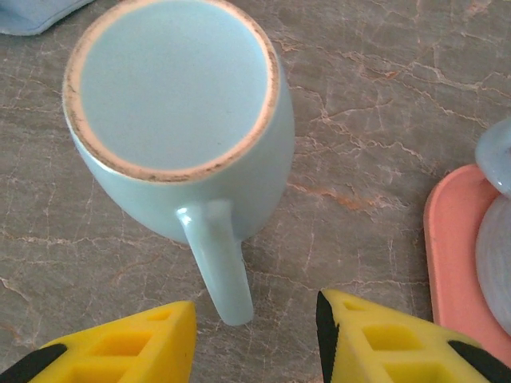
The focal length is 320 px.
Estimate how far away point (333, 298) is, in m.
0.087
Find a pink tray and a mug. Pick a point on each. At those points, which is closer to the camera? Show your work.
Pink tray: pixel (458, 203), depth ≈ 17.7 cm
Mug: pixel (493, 144), depth ≈ 15.1 cm
Comparison: 15.1 < 17.7
Closer to the camera: mug
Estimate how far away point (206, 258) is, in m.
0.093
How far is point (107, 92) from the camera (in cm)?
8.1
